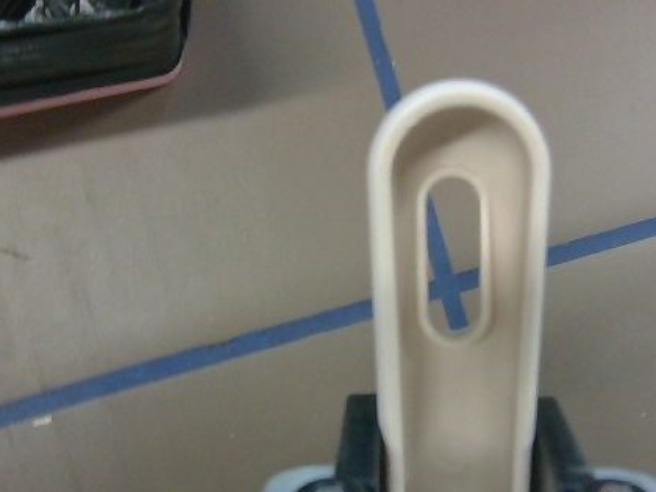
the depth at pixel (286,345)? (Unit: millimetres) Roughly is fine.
343
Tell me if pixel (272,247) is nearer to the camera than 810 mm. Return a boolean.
true
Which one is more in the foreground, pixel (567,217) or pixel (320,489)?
pixel (320,489)
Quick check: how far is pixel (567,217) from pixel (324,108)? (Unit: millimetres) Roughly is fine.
137
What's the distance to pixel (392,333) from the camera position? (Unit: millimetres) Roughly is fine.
137
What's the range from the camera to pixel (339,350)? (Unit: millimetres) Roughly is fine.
345
